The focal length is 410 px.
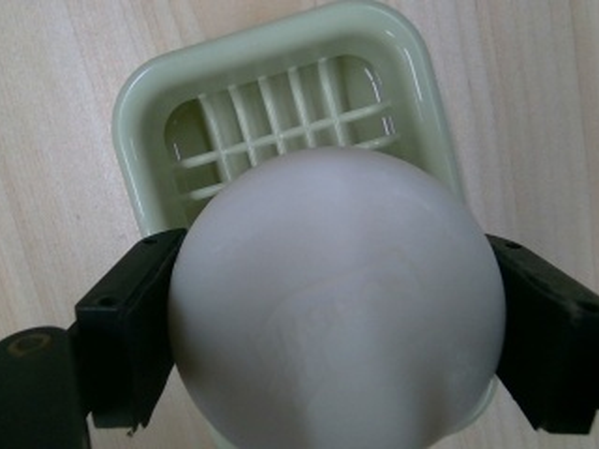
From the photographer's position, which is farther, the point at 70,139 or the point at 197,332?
the point at 70,139

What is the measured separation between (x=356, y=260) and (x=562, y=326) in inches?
1.36

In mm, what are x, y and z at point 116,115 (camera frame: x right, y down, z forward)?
(-47, -28, 102)

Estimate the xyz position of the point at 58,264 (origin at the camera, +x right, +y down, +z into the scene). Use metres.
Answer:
(-0.086, 0.014, 0.141)

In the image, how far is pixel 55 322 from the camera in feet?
0.472

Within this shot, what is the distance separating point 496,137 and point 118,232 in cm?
13.4

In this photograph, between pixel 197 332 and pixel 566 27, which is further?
pixel 566 27

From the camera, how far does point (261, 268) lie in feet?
0.206

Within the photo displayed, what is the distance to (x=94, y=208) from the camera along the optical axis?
0.139 meters

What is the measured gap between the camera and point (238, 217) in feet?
0.212

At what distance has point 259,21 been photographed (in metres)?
0.132

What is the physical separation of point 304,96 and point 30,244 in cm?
10.9

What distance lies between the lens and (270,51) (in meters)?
0.101

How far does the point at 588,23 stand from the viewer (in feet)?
0.440

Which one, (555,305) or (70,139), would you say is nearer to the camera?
(555,305)

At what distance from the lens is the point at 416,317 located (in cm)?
6.4

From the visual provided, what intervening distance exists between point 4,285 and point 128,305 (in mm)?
112

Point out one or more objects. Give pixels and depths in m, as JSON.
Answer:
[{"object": "soap dish", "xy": [143, 113], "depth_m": 0.103}, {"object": "white soap bar", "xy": [337, 300], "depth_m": 0.063}]
